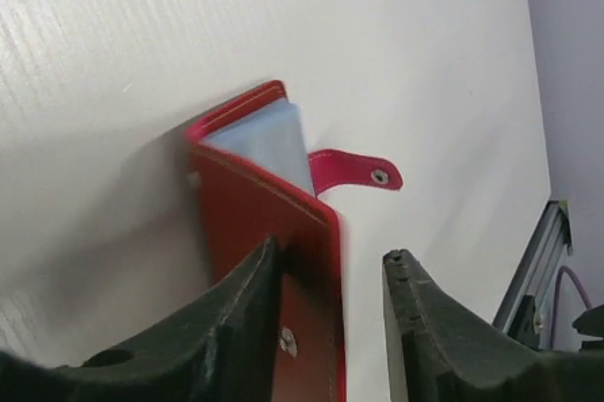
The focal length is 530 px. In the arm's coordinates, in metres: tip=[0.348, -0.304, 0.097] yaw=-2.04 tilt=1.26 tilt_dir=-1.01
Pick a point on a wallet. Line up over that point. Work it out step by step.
Wallet: at (260, 182)
Spot straight below the gripper: (163, 256)
Offset right in the picture ≈ -0.013 m (as if seen from straight overhead; perspective puts the point's pixel right of the landing spot)
Offset up in the picture ≈ 0.021 m
Picture right, in the arm's axes = (cos(yaw), sin(yaw)) = (cos(-2.04), sin(-2.04)) = (-0.452, -0.892)
Picture up, in the arm's axes = (-sin(yaw), cos(yaw)) = (0.892, -0.452)
Move = offset right * picture right + offset up * picture up = -0.013 * (-0.452, -0.892) + 0.021 * (0.892, -0.452) = (0.025, 0.002) m
New position = tip + move = (0.348, -0.304) + (0.025, 0.002) = (0.373, -0.302) m
Length of the move = sqrt(0.025^2 + 0.002^2) = 0.025 m
Lined up before the move (within 0.02 m)? 0.025 >= 0.02, so no
